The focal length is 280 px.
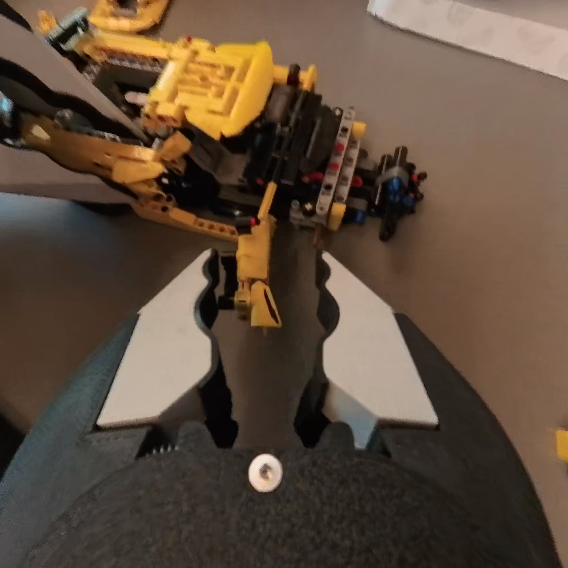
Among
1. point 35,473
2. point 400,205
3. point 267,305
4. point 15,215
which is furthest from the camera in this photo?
point 15,215

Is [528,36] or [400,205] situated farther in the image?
[528,36]

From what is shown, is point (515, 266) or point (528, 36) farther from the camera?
point (528, 36)

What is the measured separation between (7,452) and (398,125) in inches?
13.14

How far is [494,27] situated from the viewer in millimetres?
229

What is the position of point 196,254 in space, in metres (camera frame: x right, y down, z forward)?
(-0.062, -0.020, 0.192)

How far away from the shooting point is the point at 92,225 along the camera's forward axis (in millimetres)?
200

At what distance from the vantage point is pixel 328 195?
16.7 centimetres

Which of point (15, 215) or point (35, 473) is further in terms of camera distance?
point (15, 215)

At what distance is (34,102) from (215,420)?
0.213 meters

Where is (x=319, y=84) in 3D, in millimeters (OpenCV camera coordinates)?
(30, -171, 239)

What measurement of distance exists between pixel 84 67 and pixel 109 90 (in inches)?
0.73

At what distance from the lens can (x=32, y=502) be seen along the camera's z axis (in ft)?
0.155

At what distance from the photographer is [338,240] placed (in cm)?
19.4

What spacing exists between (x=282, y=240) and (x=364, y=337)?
0.121 m

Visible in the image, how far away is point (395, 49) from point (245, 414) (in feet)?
1.052

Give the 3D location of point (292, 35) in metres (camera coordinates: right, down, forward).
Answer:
(0.008, -0.231, 0.258)

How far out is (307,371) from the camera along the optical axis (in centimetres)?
16.7

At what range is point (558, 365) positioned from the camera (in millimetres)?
167

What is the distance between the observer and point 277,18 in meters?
0.266

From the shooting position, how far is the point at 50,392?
164 millimetres

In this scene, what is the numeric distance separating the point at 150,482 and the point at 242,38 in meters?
0.341

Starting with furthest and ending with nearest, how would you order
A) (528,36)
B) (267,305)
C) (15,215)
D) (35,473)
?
1. (528,36)
2. (15,215)
3. (267,305)
4. (35,473)
